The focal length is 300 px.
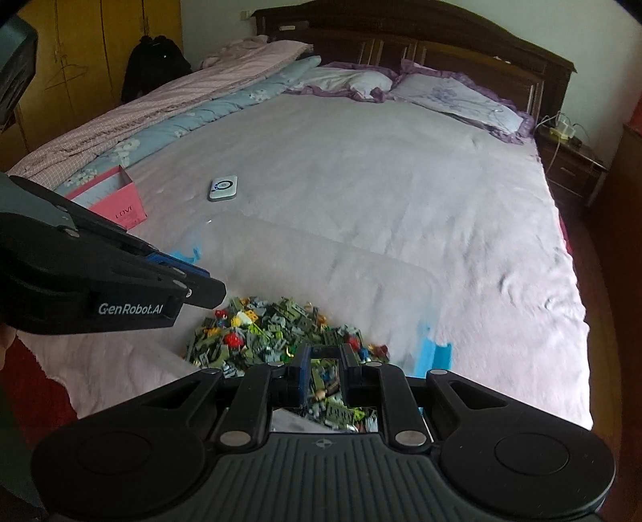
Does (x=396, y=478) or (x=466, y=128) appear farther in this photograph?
(x=466, y=128)

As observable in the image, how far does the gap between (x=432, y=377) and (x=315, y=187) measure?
60.2 cm

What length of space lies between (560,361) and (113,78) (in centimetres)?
291.2

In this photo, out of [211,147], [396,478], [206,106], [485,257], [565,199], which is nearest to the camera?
[396,478]

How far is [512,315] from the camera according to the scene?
41.4 cm

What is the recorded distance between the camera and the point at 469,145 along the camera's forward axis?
2.995ft

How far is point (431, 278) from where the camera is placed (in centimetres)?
27.7

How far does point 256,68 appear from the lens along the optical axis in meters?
1.189

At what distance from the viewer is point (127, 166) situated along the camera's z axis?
0.771 metres

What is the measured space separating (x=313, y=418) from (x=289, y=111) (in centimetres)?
115.5

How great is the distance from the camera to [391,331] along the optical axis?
397 mm

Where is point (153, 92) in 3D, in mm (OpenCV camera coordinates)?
(-761, -839, 975)

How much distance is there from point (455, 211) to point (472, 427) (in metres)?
0.639

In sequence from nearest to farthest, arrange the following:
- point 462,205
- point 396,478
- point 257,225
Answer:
point 396,478 → point 257,225 → point 462,205

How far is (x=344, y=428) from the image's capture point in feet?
0.889

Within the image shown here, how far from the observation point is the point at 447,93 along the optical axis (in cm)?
121.9

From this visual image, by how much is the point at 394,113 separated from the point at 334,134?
40.5cm

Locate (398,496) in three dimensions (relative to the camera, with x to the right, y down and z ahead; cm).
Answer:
(1.3, 3.7, 4.0)

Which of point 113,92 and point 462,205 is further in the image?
point 113,92

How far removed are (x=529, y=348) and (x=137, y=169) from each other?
1071 millimetres

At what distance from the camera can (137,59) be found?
5.055 feet

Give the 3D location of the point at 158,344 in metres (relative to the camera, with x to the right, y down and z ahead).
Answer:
(-0.227, 0.088, 0.358)

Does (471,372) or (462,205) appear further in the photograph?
(462,205)
